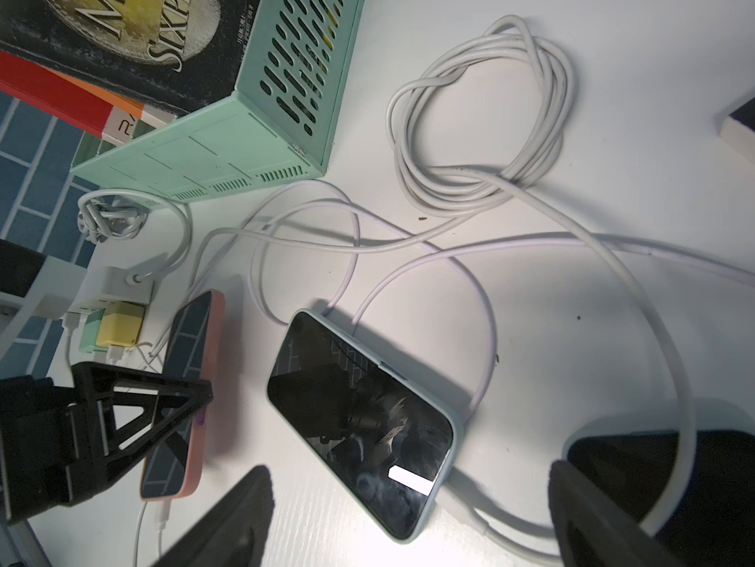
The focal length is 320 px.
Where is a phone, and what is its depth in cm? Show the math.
Position in the image: (383, 433)
Opposite edges: (326, 465), (395, 371)
Apparent size = sqrt((395 - 326)^2 + (465 - 371)^2) = 117 px
True size ≈ 7.0 cm
Depth = focal length * true size / apparent size = 320 * 7.0 / 117 = 19.1 cm
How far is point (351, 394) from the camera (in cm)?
20.2
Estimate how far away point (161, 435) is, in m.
0.20
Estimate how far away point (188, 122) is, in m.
0.25
